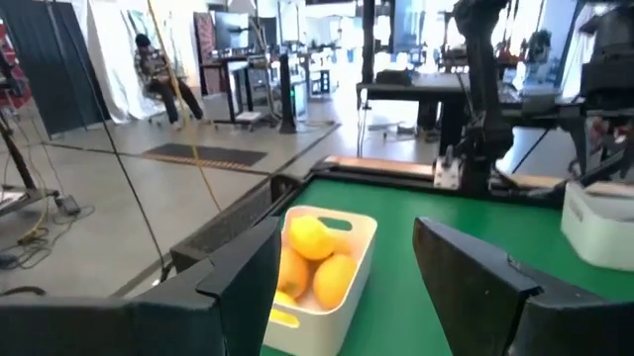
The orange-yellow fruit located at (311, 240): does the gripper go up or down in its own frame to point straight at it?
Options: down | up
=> down
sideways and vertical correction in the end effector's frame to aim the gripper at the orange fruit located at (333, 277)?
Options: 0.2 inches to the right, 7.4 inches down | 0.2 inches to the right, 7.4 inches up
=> 0.2 inches to the right, 7.4 inches down
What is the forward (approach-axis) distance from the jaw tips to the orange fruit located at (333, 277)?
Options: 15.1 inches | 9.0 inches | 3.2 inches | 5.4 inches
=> 9.0 inches
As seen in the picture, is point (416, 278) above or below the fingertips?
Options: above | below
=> below
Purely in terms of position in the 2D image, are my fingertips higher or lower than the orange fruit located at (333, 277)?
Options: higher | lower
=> higher
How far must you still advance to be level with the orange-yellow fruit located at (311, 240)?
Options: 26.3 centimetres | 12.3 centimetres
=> 26.3 centimetres
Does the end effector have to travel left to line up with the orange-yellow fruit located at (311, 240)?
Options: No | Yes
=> Yes
